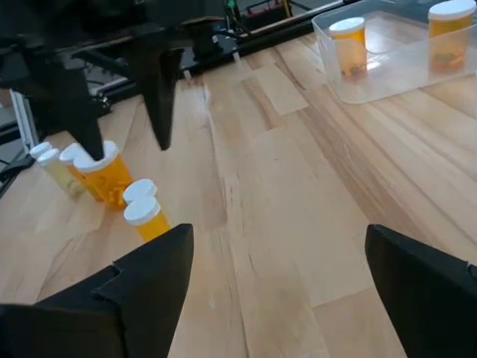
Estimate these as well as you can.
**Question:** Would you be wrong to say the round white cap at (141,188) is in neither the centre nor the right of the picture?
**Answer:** no

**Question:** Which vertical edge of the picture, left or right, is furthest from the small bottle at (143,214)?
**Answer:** right

